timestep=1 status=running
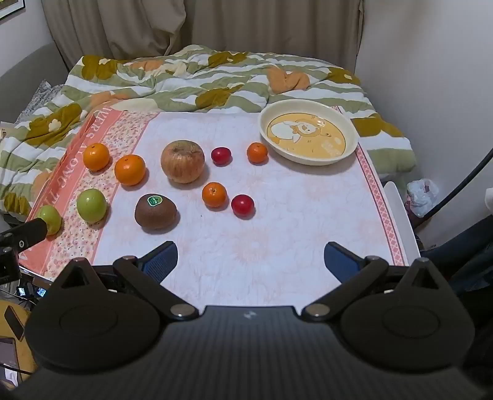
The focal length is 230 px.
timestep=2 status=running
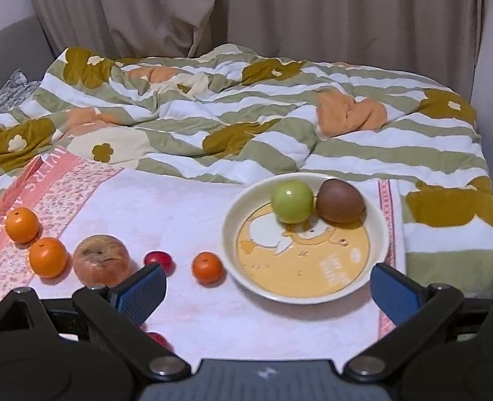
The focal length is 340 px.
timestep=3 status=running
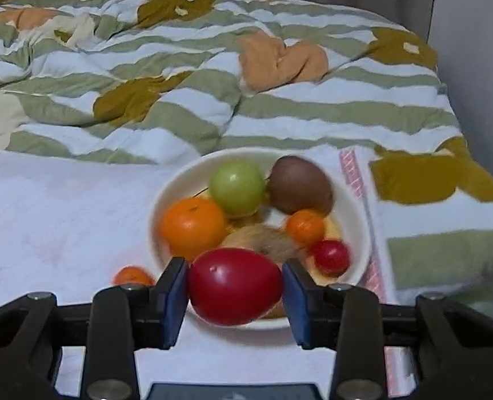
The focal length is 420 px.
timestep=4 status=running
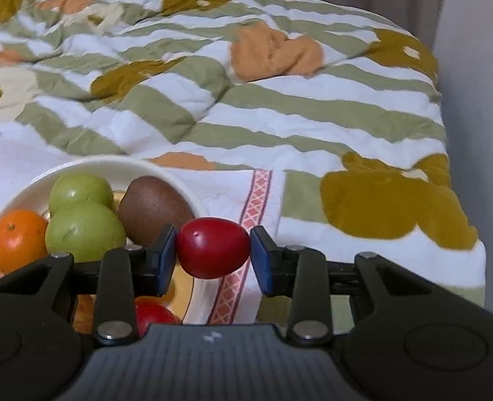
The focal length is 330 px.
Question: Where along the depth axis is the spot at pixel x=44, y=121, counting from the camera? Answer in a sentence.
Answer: The z-distance from the camera to the spot at pixel x=44, y=121 is 23.9 inches.

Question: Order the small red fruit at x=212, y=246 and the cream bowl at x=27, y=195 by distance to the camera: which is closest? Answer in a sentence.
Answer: Of the small red fruit at x=212, y=246 and the cream bowl at x=27, y=195, nearest the camera position is the small red fruit.

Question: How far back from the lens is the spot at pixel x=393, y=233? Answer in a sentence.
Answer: The spot at pixel x=393, y=233 sits 14.5 inches from the camera.

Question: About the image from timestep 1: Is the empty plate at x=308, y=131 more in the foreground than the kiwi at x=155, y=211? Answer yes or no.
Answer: No

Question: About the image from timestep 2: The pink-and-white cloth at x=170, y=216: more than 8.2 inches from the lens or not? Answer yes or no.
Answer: Yes

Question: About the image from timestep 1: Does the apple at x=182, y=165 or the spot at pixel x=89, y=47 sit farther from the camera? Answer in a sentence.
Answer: Comparing the apple at x=182, y=165 with the spot at pixel x=89, y=47, the object at greater depth is the spot at pixel x=89, y=47.

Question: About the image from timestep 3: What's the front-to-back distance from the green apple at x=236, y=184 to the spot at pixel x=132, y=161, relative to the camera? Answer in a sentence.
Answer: The difference in camera distance, the spot at pixel x=132, y=161 minus the green apple at x=236, y=184, is 11.7 inches.

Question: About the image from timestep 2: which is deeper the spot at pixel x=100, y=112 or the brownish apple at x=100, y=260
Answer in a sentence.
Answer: Of the spot at pixel x=100, y=112 and the brownish apple at x=100, y=260, the camera is farther from the spot at pixel x=100, y=112.

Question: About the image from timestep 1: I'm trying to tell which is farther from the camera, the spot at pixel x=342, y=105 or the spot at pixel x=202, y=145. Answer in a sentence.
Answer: Ranking the spot at pixel x=342, y=105 and the spot at pixel x=202, y=145 by depth, the farther comes out as the spot at pixel x=342, y=105.

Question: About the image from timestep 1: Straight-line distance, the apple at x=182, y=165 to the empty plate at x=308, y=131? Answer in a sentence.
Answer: A straight line from the apple at x=182, y=165 to the empty plate at x=308, y=131 would be 10.6 inches long.

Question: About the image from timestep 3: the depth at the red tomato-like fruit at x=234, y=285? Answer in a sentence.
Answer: The depth of the red tomato-like fruit at x=234, y=285 is 5.3 inches.

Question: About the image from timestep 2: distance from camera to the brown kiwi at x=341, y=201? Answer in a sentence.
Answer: The brown kiwi at x=341, y=201 appears at a camera distance of 16.0 inches.

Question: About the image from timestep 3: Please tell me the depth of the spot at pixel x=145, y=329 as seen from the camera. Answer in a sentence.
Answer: The estimated depth of the spot at pixel x=145, y=329 from the camera is 3.8 inches.

